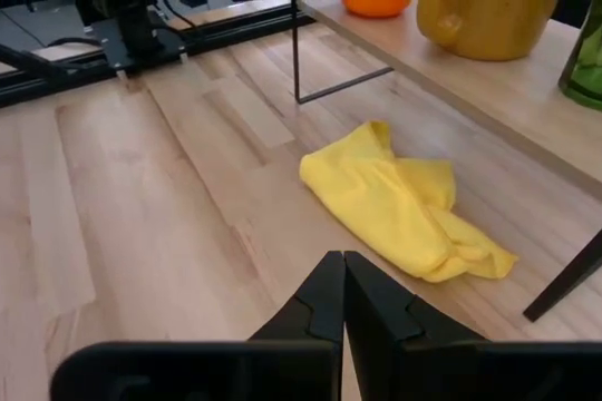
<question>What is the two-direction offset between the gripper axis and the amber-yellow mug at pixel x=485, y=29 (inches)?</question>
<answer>It's 5.2 in right and 3.3 in up in the gripper's frame.</answer>
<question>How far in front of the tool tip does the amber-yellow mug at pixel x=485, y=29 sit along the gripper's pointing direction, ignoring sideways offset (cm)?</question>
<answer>Looks like 23.4 cm.</answer>
